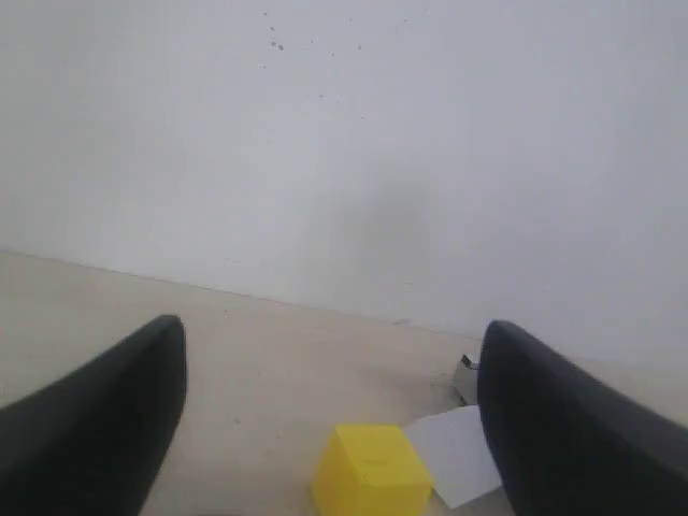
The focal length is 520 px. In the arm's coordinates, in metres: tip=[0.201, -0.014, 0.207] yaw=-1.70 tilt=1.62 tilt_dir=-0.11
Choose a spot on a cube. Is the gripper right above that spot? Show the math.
Cube: at (371, 473)
Spot straight below the gripper: below the image
Offset right in the image ≈ 0.091 m
Offset up in the image ≈ 0.191 m
Image right, in the arm's axes = (cos(yaw), sin(yaw)) = (cos(-1.70), sin(-1.70)) = (-0.129, -0.992)
Image up, in the arm's axes = (-sin(yaw), cos(yaw)) = (0.992, -0.129)
Move = offset right × image right + offset up × image up = 0.091 × (-0.129, -0.992) + 0.191 × (0.992, -0.129) = (0.178, -0.115) m
New position = tip + move = (0.201, -0.014) + (0.178, -0.115) = (0.379, -0.129) m
Distance to move = √(0.178² + (-0.115)²) = 0.212 m
Lined up (within 0.02 m)? 0.212 ≥ 0.02, so no
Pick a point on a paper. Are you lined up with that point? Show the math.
Paper: at (447, 440)
Spot straight below the gripper: below the image
Offset right in the image ≈ 0.196 m
Offset up in the image ≈ 0.318 m
Image right, in the arm's axes = (cos(yaw), sin(yaw)) = (cos(-1.70), sin(-1.70)) = (-0.129, -0.992)
Image up, in the arm's axes = (-sin(yaw), cos(yaw)) = (0.992, -0.129)
Move = offset right × image right + offset up × image up = 0.196 × (-0.129, -0.992) + 0.318 × (0.992, -0.129) = (0.290, -0.235) m
New position = tip + move = (0.201, -0.014) + (0.290, -0.235) = (0.491, -0.249) m
Distance to move = √(0.290² + (-0.235)²) = 0.373 m
Lined up (within 0.02 m)? 0.373 ≥ 0.02, so no
